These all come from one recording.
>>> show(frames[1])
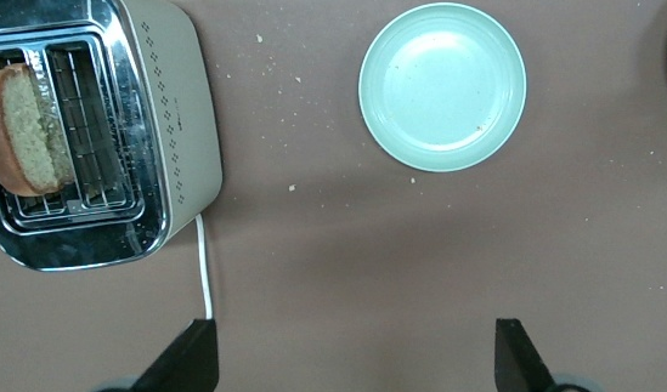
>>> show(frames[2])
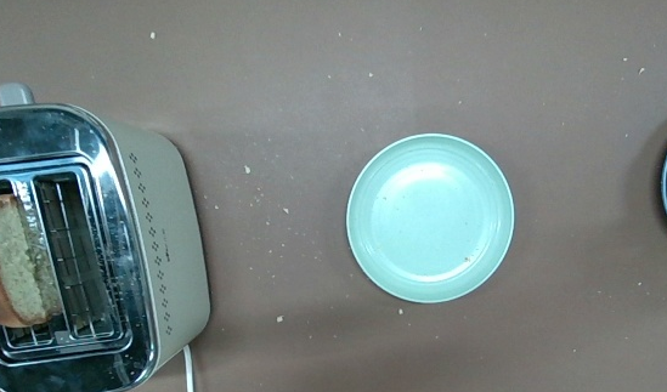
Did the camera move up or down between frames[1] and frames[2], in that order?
Up
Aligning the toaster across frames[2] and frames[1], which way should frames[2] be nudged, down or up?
Up
